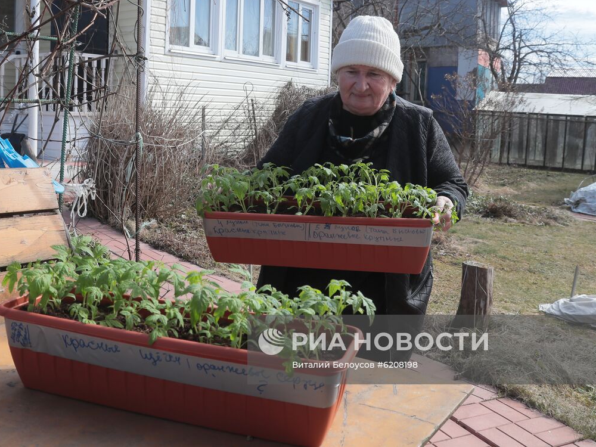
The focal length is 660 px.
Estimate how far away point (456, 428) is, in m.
2.59
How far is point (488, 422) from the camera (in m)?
2.75
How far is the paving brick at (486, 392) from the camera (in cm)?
324.2
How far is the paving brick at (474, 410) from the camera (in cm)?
289.3
